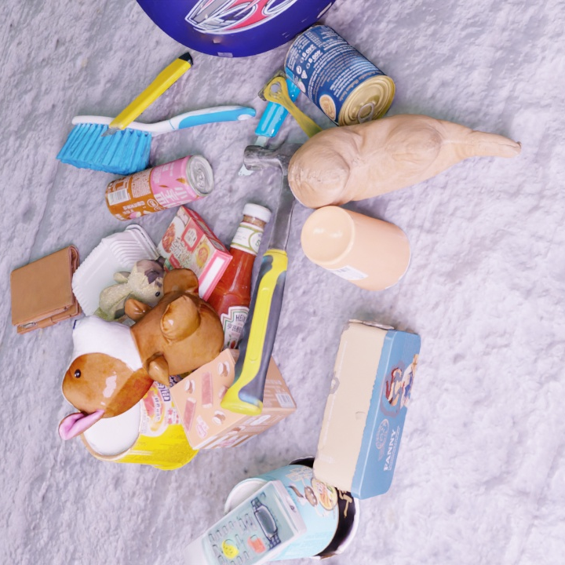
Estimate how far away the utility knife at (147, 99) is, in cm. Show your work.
Edges: (103, 136), (190, 55)
Physical size across the view ≈ 16.1 cm
Size in pixels = √((190 - 103)² + (136 - 55)²) = 119 px
Focal length ≈ 720 px
Depth = focal length × physical size / size in pixels = 720 × 16.1 / 119 = 97.4 cm
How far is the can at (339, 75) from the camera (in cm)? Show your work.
Edges: (293, 41), (383, 115)
Physical size across the view ≈ 13.1 cm
Size in pixels = √((383 - 293)² + (115 - 41)²) = 117 px
Depth = focal length × physical size / size in pixels = 720 × 13.1 / 117 = 80.6 cm
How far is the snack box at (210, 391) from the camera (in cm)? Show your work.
Edges: (182, 426), (280, 371)
Physical size across the view ≈ 12.7 cm
Size in pixels = √((280 - 182)² + (426 - 371)²) = 112 px
Depth = focal length × physical size / size in pixels = 720 × 12.7 / 112 = 81.6 cm
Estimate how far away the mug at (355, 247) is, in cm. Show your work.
Edges: (305, 222), (406, 271)
Physical size across the view ≈ 11.6 cm
Size in pixels = √((406 - 305)² + (271 - 222)²) = 112 px
Depth = focal length × physical size / size in pixels = 720 × 11.6 / 112 = 74.6 cm
